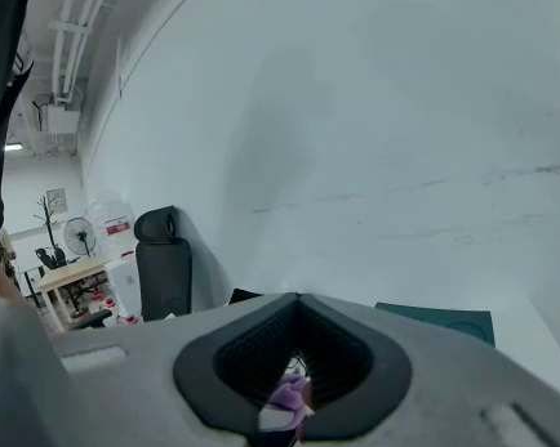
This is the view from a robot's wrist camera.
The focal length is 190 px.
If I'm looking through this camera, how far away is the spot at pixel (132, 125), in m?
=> roughly 1.058 meters
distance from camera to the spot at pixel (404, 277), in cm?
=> roughly 40.1 centimeters
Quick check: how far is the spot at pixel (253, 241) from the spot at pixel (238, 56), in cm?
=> roughly 60.4 centimeters
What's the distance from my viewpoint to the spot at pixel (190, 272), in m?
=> roughly 0.766 meters
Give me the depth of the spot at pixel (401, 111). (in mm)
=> roughly 310 millimeters
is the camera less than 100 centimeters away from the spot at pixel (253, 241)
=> yes
